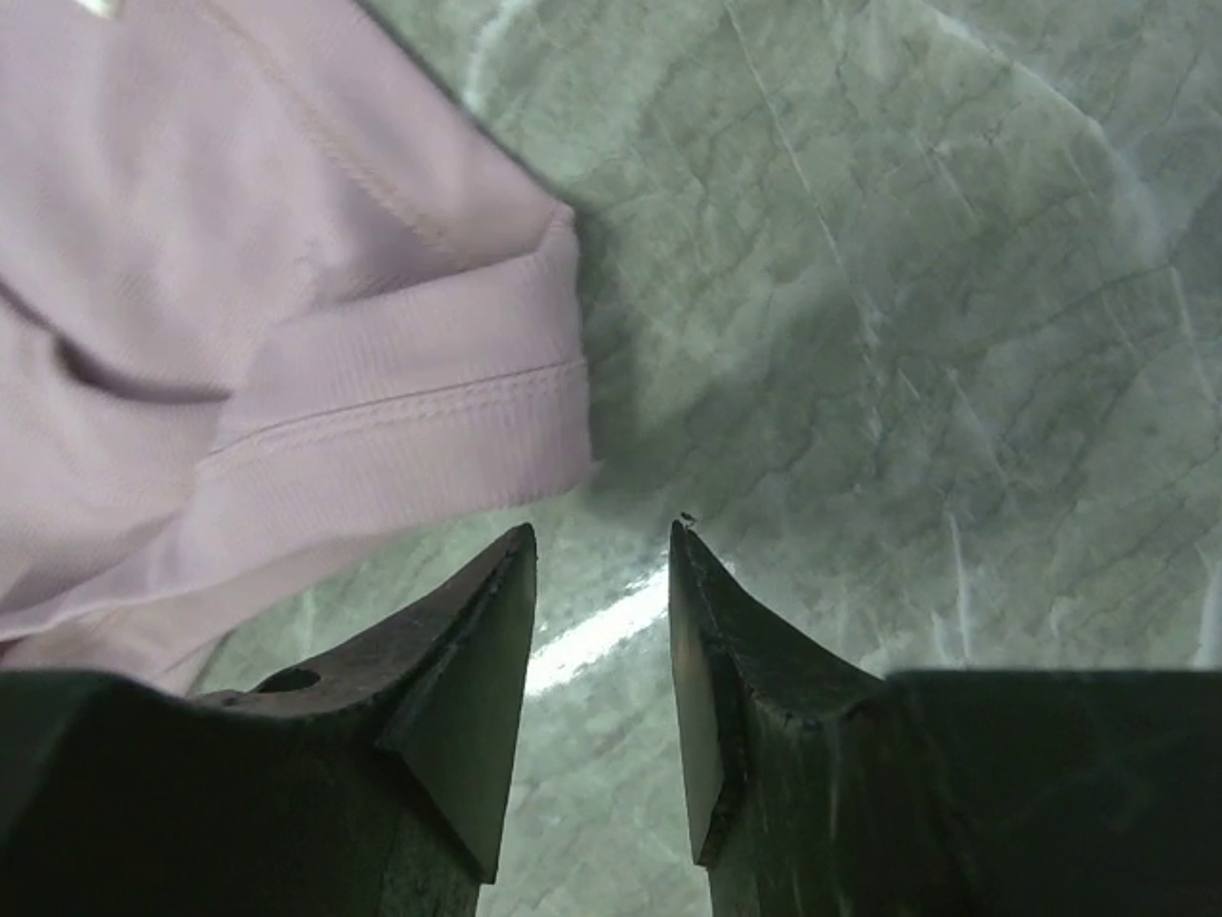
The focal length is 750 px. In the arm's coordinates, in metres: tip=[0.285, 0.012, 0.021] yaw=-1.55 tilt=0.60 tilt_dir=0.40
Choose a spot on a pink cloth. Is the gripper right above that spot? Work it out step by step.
Pink cloth: at (291, 335)
Where the gripper would land: (619, 518)
Error right in the picture ≈ -0.056 m
Error up in the picture ≈ 0.041 m
Picture right, in the arm's axes = (cos(yaw), sin(yaw)) = (cos(-1.55), sin(-1.55)) = (0.021, -1.000)
Picture up, in the arm's axes = (-sin(yaw), cos(yaw)) = (1.000, 0.021)
Move = error right × picture right + error up × picture up = -0.056 × (0.021, -1.000) + 0.041 × (1.000, 0.021) = (0.040, 0.057) m
Target = tip + move = (0.285, 0.012) + (0.040, 0.057) = (0.325, 0.069) m
Distance to move = √(0.040² + 0.057²) = 0.070 m
Lined up (within 0.02 m)? 0.070 ≥ 0.02, so no
